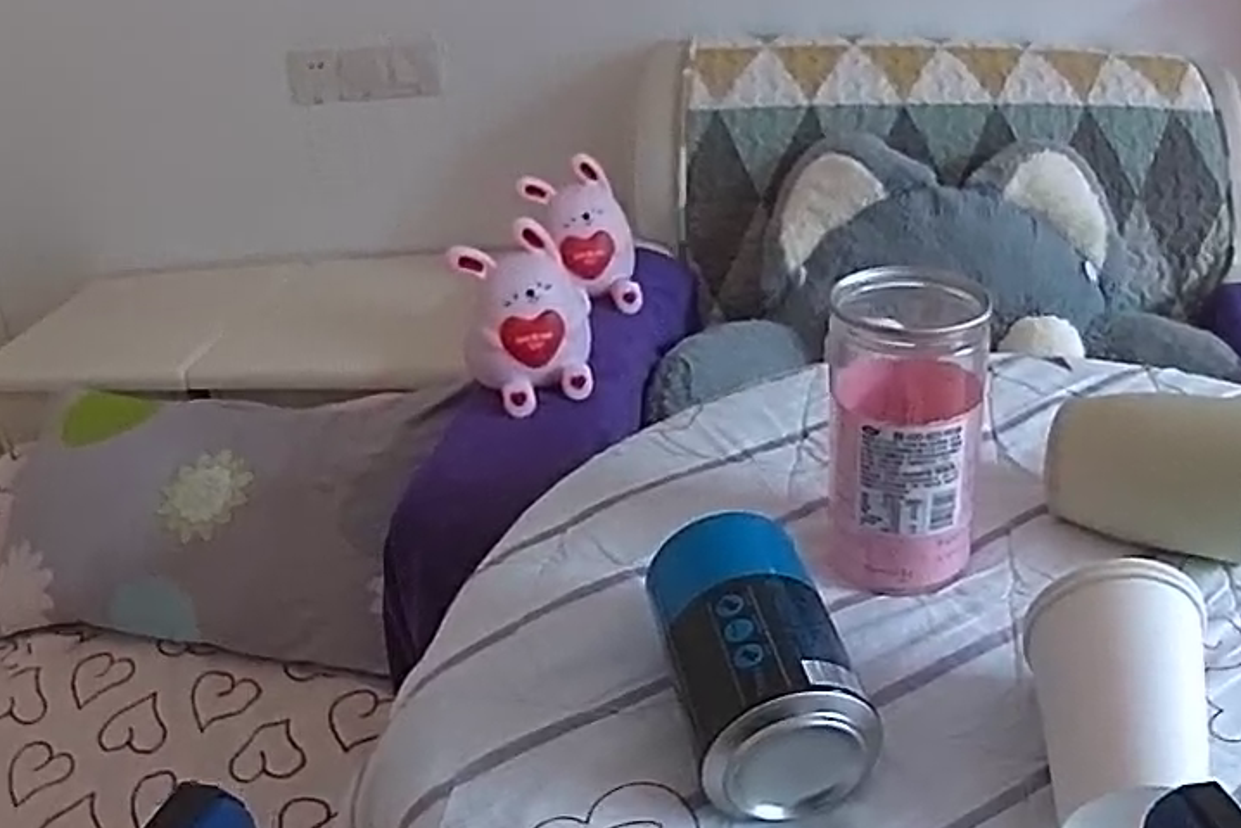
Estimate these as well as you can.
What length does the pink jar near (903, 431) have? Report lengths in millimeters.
146 millimeters
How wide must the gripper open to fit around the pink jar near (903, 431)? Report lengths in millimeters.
65 millimeters
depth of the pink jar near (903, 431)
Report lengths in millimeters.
436 millimeters
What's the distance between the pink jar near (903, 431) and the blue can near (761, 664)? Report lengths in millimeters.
129 millimeters
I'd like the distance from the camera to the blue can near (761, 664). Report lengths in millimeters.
362 millimeters
